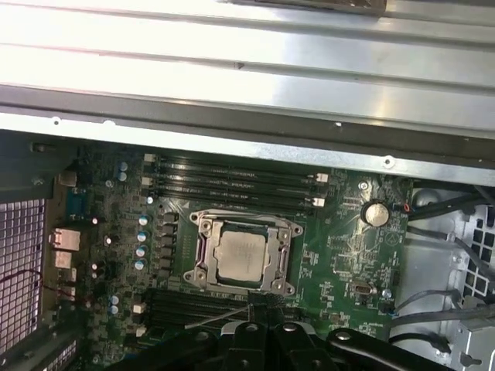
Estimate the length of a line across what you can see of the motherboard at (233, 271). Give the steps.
True size ~ 30.5 cm
Endpoints: (57, 252), (396, 289)
Apparent size = sqrt((396 - 57)**2 + (289 - 252)**2) = 341 px
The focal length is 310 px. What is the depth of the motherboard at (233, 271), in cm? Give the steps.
Distance from the camera = focal length * true size / apparent size = 310 * 30.5 / 341 = 27.7 cm
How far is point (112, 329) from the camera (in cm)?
29.5
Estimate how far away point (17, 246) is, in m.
0.227
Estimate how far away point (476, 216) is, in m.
0.276
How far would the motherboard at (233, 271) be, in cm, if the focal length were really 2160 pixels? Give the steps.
Distance from the camera = focal length * true size / apparent size = 2160 * 30.5 / 341 = 193.2 cm
